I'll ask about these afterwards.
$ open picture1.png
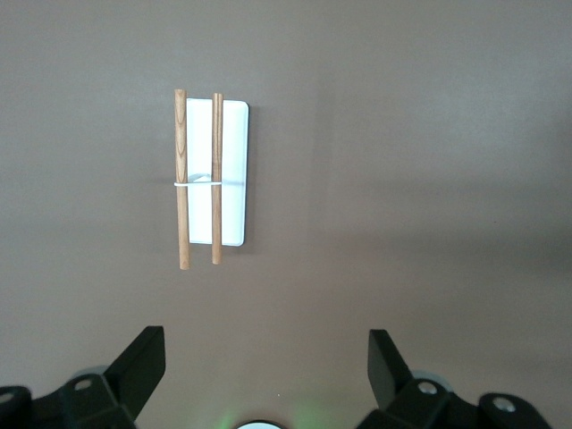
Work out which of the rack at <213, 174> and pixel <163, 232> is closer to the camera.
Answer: rack at <213, 174>
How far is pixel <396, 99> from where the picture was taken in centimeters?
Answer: 54.7
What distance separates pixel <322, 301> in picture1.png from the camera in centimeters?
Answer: 62.7
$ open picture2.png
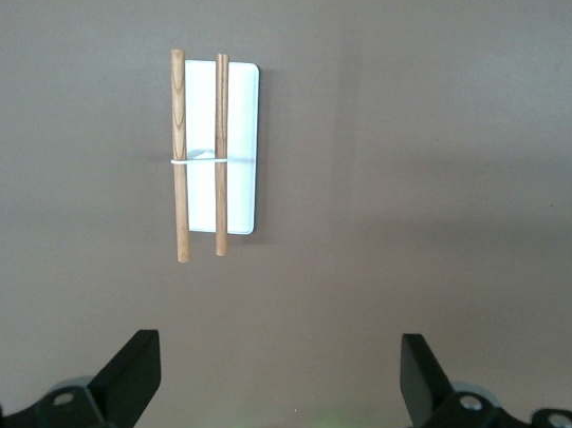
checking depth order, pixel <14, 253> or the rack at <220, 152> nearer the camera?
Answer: rack at <220, 152>
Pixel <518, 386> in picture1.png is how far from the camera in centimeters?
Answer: 64.6
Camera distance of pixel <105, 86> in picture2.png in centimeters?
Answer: 58.1
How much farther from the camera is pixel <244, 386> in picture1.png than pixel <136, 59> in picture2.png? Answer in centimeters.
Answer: 10.5
